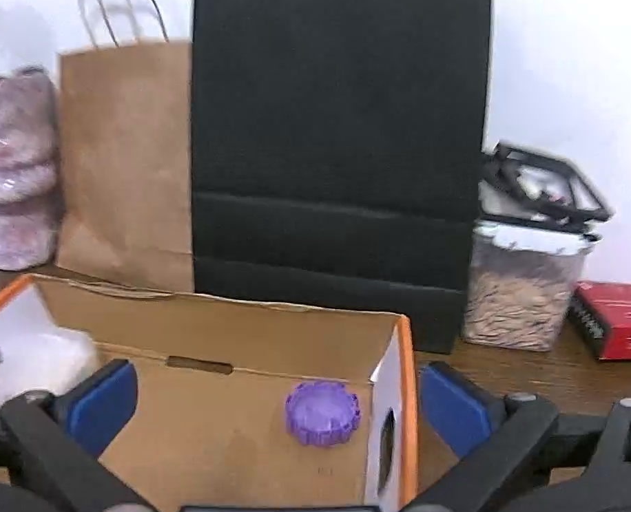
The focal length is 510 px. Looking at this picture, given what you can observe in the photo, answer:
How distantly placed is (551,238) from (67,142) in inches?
20.41

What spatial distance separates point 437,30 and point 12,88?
44.2 cm

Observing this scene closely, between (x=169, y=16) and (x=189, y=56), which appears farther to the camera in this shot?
(x=169, y=16)

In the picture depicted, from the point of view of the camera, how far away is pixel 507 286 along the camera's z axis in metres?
0.43

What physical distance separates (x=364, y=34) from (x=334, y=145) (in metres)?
0.09

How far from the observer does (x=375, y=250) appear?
43.4 cm

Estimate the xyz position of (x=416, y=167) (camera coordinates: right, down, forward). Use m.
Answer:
(0.080, -0.070, 0.398)

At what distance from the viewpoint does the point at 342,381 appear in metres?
0.41

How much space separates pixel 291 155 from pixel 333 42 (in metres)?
0.10

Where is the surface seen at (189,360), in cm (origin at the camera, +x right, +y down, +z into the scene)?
(-10.7, 9.0, 42.3)

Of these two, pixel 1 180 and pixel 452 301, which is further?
pixel 1 180

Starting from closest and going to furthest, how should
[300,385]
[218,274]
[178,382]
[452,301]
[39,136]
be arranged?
[300,385] → [178,382] → [452,301] → [218,274] → [39,136]

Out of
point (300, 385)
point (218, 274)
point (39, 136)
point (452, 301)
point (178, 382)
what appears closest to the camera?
point (300, 385)

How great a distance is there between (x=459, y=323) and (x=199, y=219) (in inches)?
10.01

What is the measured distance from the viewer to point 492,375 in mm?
422

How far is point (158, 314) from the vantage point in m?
0.41

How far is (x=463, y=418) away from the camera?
0.365 ft

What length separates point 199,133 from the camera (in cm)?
43.3

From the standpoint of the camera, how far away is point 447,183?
396mm

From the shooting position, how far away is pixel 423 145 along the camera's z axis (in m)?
0.39

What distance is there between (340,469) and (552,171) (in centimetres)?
31.8

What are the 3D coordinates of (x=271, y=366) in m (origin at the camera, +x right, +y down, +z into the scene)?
(-0.035, 0.091, 0.413)

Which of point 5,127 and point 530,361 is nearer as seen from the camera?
point 530,361
